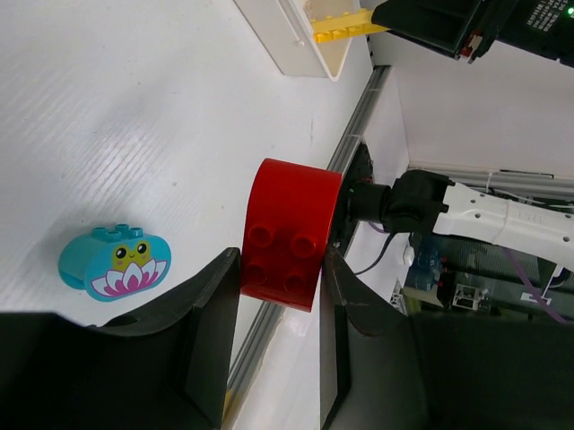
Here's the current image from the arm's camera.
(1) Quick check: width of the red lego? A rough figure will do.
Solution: 3 centimeters
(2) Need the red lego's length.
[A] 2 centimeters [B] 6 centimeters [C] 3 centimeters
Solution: B
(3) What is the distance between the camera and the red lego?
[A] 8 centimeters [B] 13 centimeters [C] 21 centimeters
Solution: B
